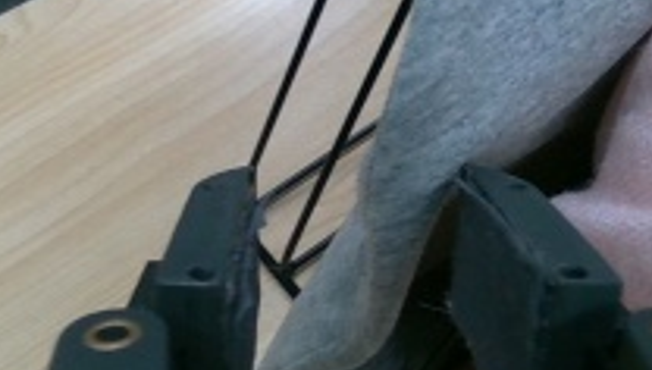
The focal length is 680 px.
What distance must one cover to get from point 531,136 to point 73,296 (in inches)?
7.27

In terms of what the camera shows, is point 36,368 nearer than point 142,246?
Yes

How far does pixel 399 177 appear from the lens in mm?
111

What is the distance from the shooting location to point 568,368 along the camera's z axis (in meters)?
0.075

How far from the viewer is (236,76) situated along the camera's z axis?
0.308 m

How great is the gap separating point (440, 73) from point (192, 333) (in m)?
0.060

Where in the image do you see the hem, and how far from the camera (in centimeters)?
(336, 343), 15.1 centimeters

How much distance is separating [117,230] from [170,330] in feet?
0.648

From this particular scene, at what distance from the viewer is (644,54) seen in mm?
128

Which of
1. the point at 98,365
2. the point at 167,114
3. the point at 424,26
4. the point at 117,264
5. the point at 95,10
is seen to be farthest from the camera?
the point at 95,10

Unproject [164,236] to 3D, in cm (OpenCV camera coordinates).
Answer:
(-6.3, 2.0, 26.1)

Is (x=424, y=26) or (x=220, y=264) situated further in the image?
(x=424, y=26)

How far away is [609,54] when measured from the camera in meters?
0.126

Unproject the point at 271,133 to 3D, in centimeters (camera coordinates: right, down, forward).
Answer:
(-2.4, -2.2, 28.8)

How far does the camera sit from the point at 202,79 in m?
0.307

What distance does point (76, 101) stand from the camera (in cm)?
30.0

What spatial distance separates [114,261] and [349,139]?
0.348ft

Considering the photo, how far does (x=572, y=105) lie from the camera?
0.436ft
